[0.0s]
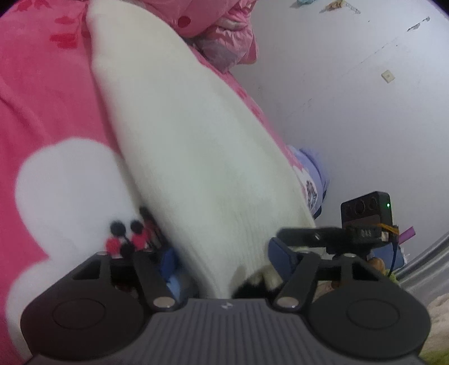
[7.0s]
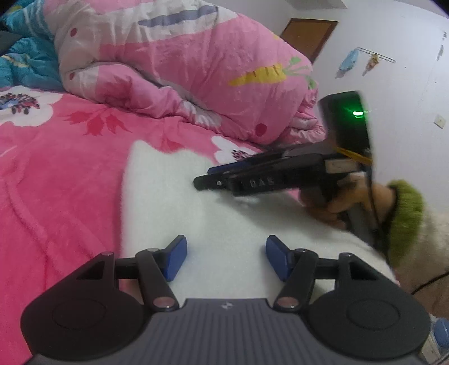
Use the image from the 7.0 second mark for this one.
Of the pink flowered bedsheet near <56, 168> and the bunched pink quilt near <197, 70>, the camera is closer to the pink flowered bedsheet.
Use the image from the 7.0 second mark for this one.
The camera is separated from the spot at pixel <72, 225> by 0.14 meters.
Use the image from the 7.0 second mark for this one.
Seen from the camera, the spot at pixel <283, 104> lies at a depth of 0.63 meters.
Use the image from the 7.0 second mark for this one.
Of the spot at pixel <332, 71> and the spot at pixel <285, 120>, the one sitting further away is the spot at pixel <332, 71>.
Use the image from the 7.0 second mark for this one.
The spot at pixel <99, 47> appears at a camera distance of 0.30 meters.
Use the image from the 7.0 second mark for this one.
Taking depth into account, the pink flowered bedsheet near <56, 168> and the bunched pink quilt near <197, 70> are 0.44 meters apart.
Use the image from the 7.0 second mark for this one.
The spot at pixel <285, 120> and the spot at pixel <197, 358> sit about 0.73 meters from each other.
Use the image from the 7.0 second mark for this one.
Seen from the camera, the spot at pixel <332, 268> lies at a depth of 0.08 meters.
